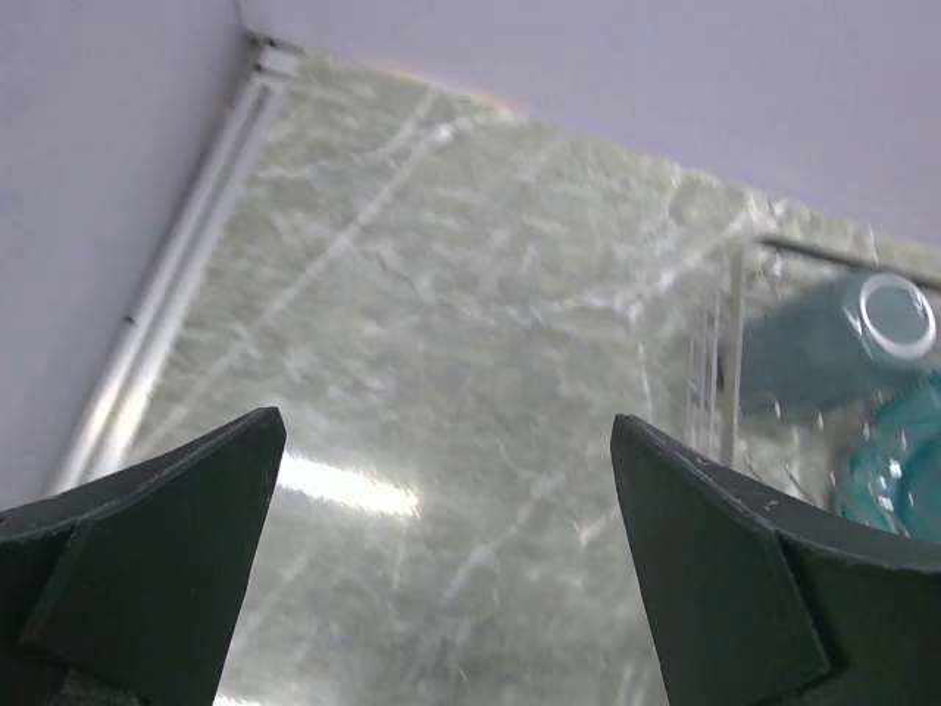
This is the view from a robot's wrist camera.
the mug at (824, 355) depth estimate (cm) ... 35.1
L/R of the mug at (824, 355) w.r.t. gripper ... right
fingertip-to-teal plate at (897, 471) lateral offset (cm; positive means left) ... -30.6
